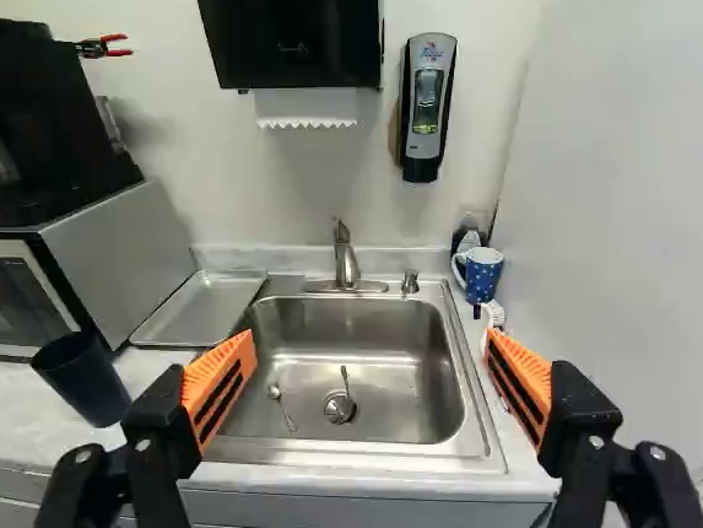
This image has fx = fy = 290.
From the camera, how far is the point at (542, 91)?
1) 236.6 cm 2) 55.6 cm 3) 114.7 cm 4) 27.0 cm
2
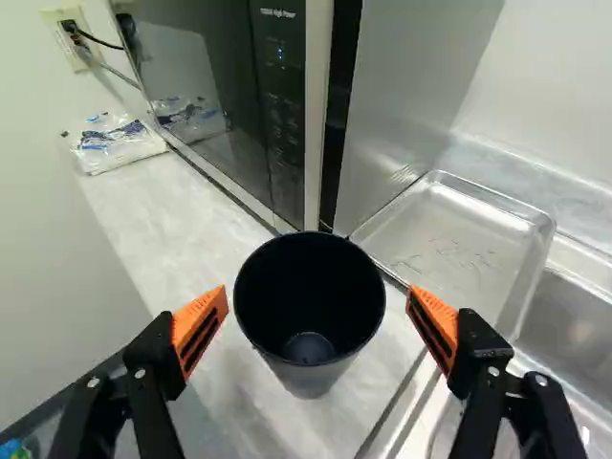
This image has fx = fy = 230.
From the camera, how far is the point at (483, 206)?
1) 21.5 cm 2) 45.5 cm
2
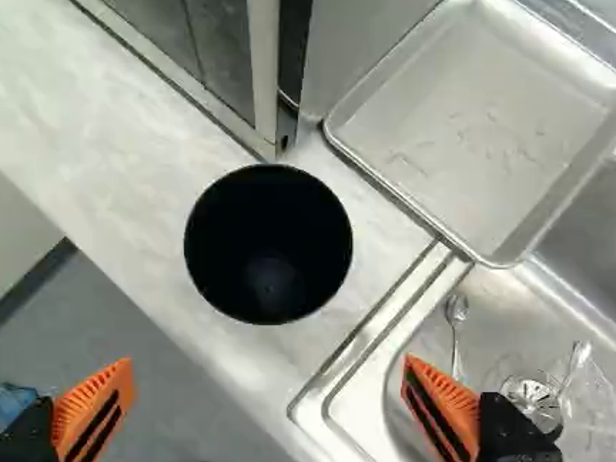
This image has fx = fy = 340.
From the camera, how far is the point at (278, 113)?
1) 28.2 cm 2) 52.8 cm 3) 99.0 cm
1
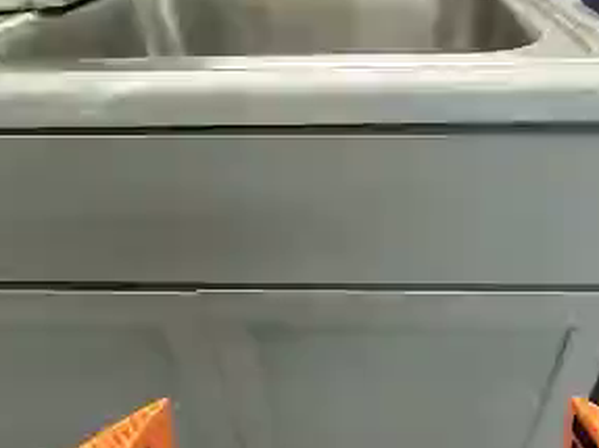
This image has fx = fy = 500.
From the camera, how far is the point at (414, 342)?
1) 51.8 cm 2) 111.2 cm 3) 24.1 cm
1
